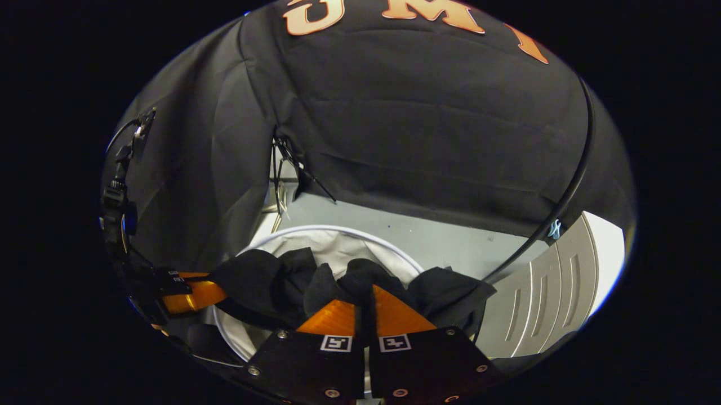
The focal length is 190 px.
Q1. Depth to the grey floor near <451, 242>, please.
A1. Looks like 85.9 cm.

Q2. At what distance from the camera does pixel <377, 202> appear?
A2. Roughly 106.7 cm from the viewpoint.

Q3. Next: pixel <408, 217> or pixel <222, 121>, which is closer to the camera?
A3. Pixel <222, 121>, it seems.

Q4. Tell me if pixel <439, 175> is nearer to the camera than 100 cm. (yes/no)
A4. Yes

